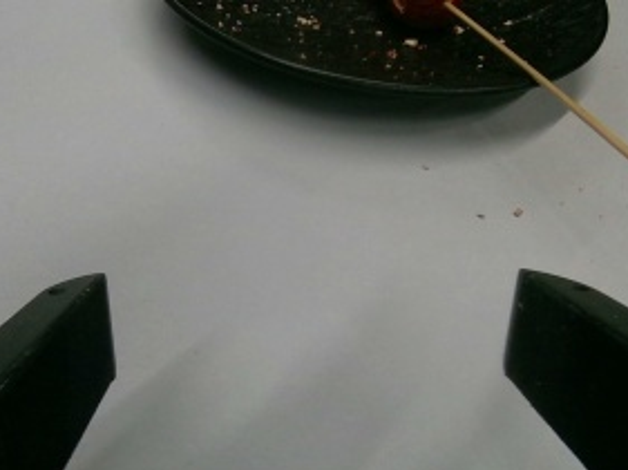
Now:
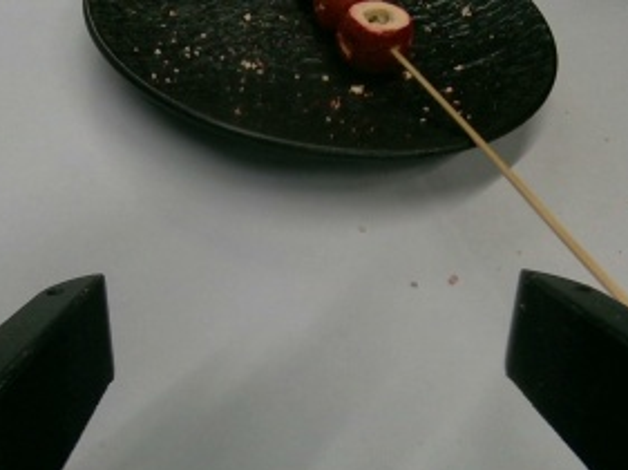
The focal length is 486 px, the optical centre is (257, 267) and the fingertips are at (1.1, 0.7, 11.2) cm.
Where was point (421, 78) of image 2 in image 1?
[476, 26]
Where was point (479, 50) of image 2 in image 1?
[527, 7]
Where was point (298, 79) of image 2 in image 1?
[353, 34]
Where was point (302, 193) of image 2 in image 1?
[364, 137]
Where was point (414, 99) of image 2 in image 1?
[468, 50]
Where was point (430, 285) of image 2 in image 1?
[495, 217]
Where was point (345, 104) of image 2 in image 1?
[401, 54]
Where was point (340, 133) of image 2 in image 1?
[403, 75]
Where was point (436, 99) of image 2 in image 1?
[494, 44]
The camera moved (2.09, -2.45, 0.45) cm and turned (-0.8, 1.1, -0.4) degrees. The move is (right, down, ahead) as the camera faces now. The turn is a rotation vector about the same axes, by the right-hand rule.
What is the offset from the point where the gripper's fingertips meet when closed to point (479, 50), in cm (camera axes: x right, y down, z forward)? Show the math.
Same point in image 1: (527, 7)
Lens distortion: small
Without the rotation = (527, 7) rotated by (0.8, -1.1, 0.4) degrees = (519, 3)
Parallax in y = 3 - 50 = -47 px
Pixels from centre = 3 - 267 = -264 px
Depth = (focal length * move down - pixels from centre * move ahead) / parallax = (486 * (-2.45) - (-264) * 0.45) / (-47) = (-1190.7 - (-118.8)) / (-47) = -1071.9 / (-47) = 22.8 cm
Right of the camera = (x - centre x) * depth / focal length = (479 - 257) * 22.8 / 486 = 10.4 cm
Down from the camera = (y - centre y) * depth / focal length = (50 - 267) * 22.8 / 486 = -10.2 cm
From the fingertips = (right, down, depth) - fingertips = (10.4, -10.2, 22.8) - (1.1, 0.7, 11.2) = (9.3, -10.9, 11.6) cm
Between the fingers? no
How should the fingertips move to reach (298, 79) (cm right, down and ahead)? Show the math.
Same point in image 1: (353, 34)
Lens distortion: small
Without the rotation = (353, 34) rotated by (0.8, -1.1, 0.4) degrees = (346, 27)
Parallax in y = 27 - 79 = -52 px
Pixels from centre = 27 - 267 = -240 px
Depth = (focal length * move down - pixels from centre * move ahead) / parallax = (486 * (-2.45) - (-240) * 0.45) / (-52) = (-1190.7 - (-108)) / (-52) = -1082.7 / (-52) = 20.8 cm
Right of the camera = (x - centre x) * depth / focal length = (298 - 257) * 20.8 / 486 = 1.8 cm
Down from the camera = (y - centre y) * depth / focal length = (79 - 267) * 20.8 / 486 = -8.0 cm
From the fingertips = (right, down, depth) - fingertips = (1.8, -8.0, 20.8) - (1.1, 0.7, 11.2) = (0.7, -8.7, 9.6) cm
Between the fingers? no
